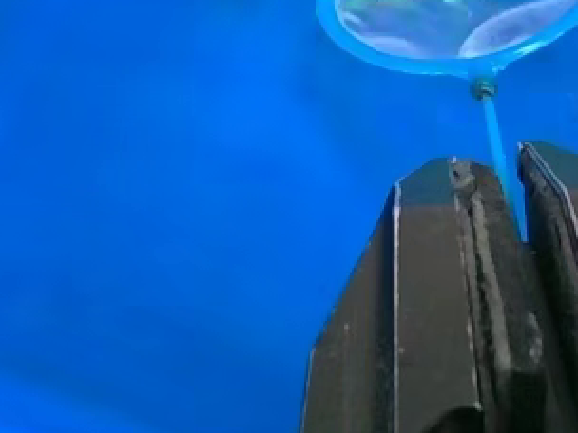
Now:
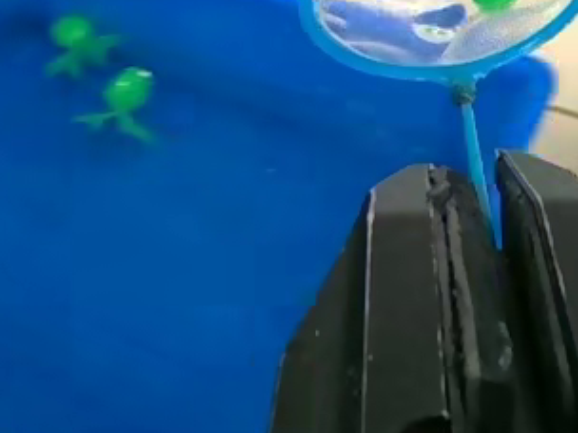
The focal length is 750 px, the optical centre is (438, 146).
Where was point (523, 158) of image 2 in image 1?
on the gripper
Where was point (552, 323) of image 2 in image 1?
on the gripper
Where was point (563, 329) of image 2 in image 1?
on the gripper
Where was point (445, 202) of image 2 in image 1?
on the gripper
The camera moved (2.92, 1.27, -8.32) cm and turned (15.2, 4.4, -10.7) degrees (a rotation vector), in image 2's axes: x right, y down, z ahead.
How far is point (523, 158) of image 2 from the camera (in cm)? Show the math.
Same point in image 1: it moves with the camera, so can't triangulate
Depth ~ 8.6 cm
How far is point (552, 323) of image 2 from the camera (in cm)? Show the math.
Same point in image 1: it moves with the camera, so can't triangulate
Depth ~ 6.3 cm
